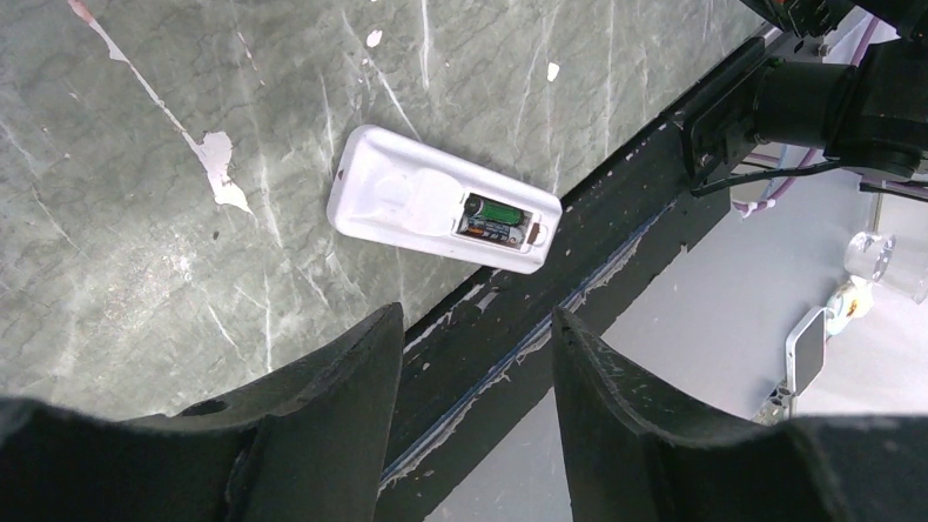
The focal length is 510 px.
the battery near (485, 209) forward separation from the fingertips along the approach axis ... 3.9 inches
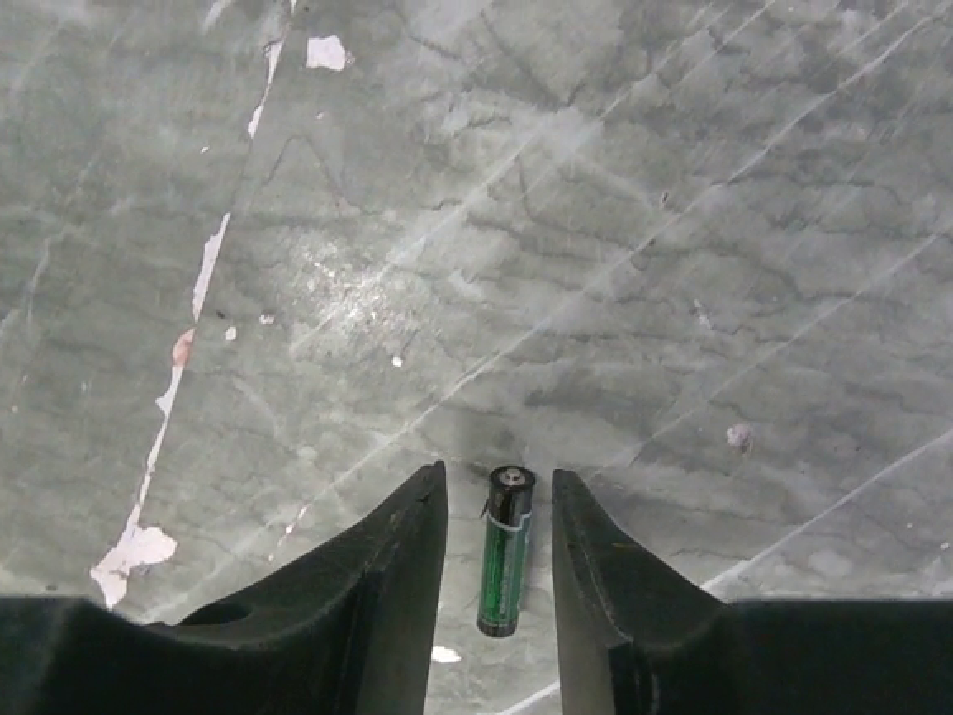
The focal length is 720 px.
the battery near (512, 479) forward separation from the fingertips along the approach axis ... 0.3 inches
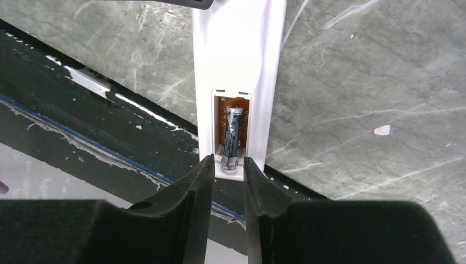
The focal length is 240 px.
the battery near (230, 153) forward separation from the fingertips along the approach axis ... 0.3 inches
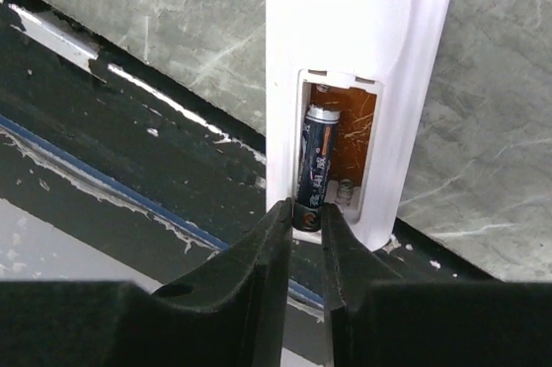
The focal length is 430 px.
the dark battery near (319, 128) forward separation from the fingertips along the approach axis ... 0.3 inches
